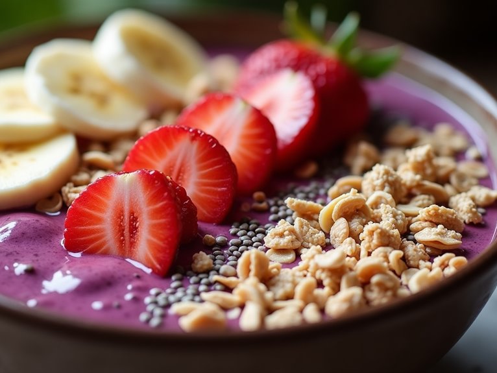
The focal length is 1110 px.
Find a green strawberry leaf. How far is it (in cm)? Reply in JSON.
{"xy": [373, 60], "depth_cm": 28.7}
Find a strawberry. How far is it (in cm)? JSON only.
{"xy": [127, 219], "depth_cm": 23.3}
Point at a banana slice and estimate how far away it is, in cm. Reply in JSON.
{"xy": [4, 170], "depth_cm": 25.5}
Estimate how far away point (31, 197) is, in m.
0.251
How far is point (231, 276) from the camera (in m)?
0.229
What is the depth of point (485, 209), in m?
0.252
